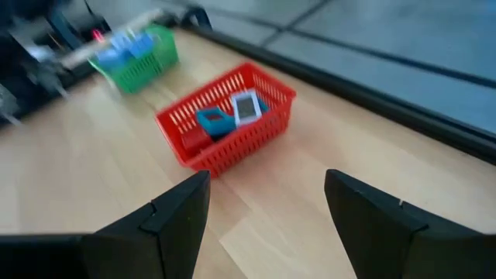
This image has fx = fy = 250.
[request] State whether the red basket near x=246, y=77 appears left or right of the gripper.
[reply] left
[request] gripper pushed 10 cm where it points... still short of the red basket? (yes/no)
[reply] yes
